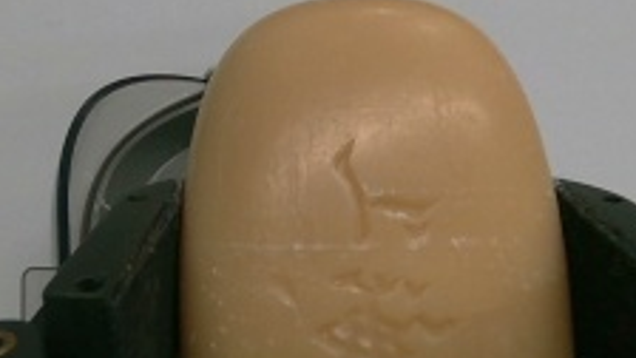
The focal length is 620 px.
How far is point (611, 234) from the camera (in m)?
0.08
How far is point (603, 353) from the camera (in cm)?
8.2
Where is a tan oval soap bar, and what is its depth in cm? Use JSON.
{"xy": [379, 336], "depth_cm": 7.7}
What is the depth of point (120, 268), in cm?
7.2
